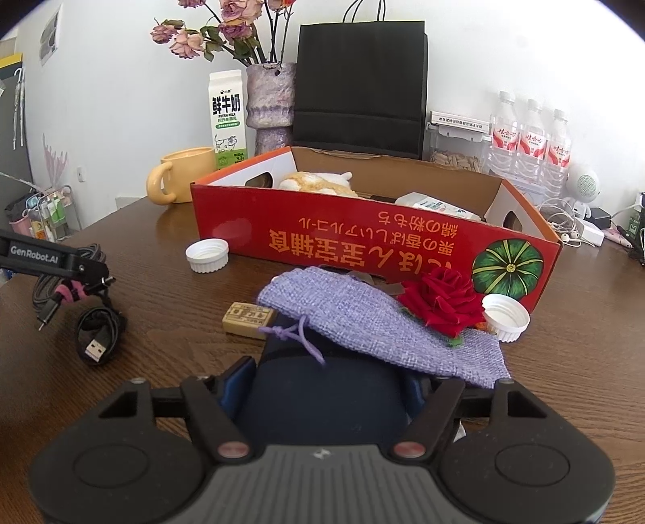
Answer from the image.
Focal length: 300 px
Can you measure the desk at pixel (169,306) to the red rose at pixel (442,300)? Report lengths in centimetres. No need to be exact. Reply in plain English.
Around 20 cm.
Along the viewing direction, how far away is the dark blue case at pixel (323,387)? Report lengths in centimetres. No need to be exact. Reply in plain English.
11 cm.
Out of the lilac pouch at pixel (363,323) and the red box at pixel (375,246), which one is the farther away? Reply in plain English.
The red box is the farther one.
